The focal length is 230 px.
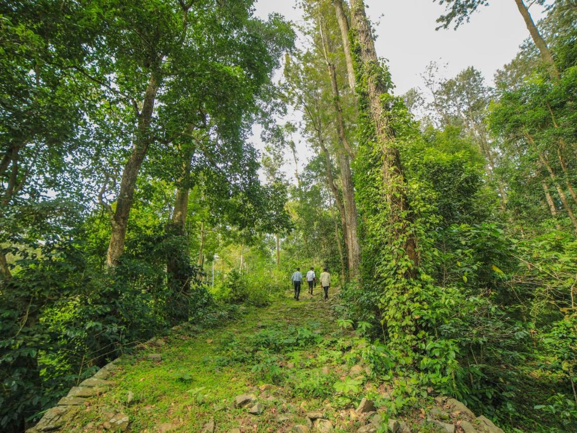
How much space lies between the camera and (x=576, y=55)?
9.10 meters

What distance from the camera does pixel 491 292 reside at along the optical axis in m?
3.62

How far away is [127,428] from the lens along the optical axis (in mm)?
2918

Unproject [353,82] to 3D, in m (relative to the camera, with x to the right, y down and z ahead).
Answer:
(2.24, -4.54, 7.68)

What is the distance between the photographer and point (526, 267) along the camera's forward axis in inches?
145

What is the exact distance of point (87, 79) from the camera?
6.32m

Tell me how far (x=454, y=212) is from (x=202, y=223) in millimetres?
12493

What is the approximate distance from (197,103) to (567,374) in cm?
975

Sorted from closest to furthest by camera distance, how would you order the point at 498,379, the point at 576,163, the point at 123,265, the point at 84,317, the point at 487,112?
1. the point at 498,379
2. the point at 84,317
3. the point at 123,265
4. the point at 576,163
5. the point at 487,112

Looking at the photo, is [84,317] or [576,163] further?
[576,163]

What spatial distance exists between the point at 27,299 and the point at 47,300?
28cm

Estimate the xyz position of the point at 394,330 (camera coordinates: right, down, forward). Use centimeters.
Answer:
(184, 197, 390)

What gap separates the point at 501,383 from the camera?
3711 millimetres

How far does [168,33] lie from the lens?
600 centimetres

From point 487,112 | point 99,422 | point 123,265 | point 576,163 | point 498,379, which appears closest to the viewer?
point 99,422

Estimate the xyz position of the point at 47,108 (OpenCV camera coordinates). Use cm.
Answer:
(-487, -219, 468)

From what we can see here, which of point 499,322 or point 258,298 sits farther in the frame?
point 258,298

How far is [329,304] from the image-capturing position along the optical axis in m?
9.54

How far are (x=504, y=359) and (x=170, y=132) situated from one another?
908cm

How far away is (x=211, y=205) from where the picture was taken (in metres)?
9.23

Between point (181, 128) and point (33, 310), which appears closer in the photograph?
point (33, 310)

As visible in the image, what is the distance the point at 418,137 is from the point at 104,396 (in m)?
7.38

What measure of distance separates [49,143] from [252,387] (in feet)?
20.8
